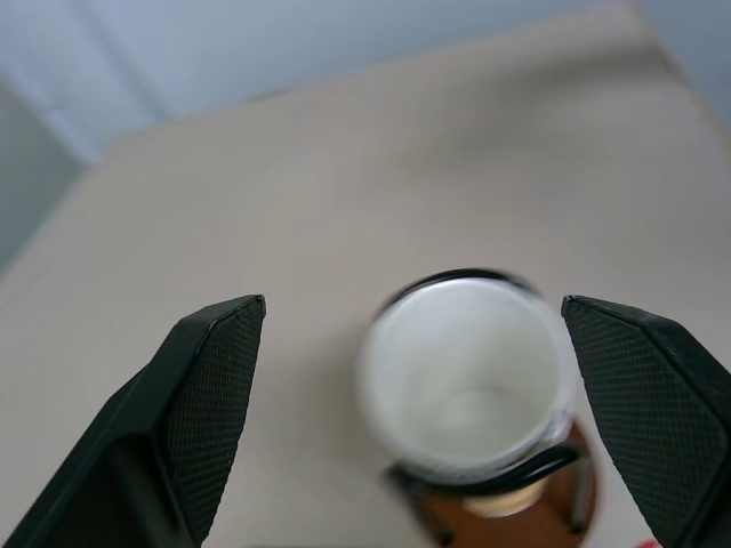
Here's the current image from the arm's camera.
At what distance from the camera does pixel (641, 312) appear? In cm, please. I'd estimate 8.1 cm.
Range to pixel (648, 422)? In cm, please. Estimated at 7.3 cm.
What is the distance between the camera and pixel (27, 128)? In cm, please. It's roughly 81.5 cm from the lens.
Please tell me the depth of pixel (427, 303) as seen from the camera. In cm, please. It's about 19.3 cm away.
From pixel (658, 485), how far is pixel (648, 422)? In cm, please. Approximately 1.0 cm.
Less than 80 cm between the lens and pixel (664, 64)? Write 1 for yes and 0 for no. 1
